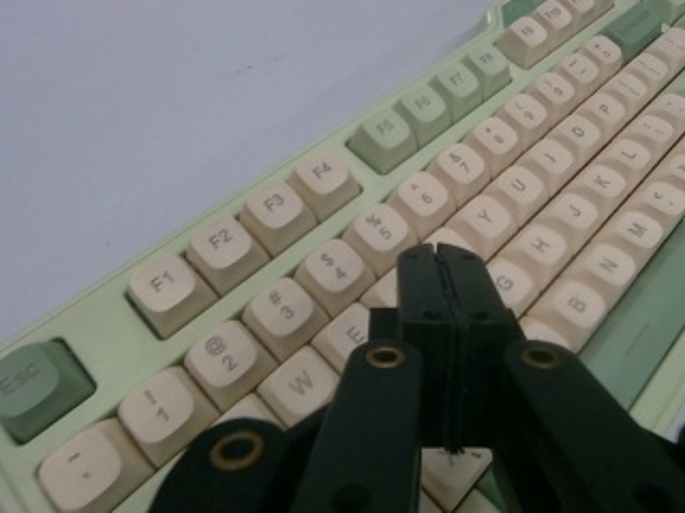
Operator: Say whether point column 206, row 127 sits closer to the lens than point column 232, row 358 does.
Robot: no
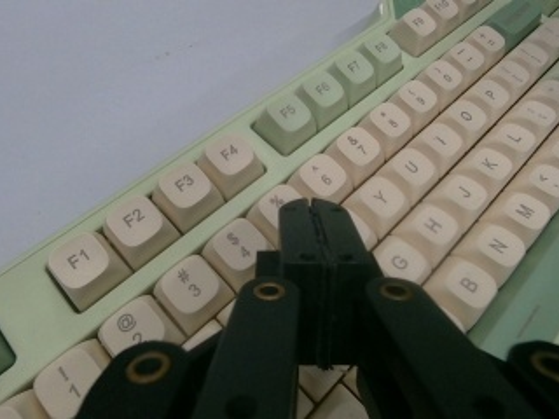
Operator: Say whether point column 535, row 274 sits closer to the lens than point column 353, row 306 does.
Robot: no
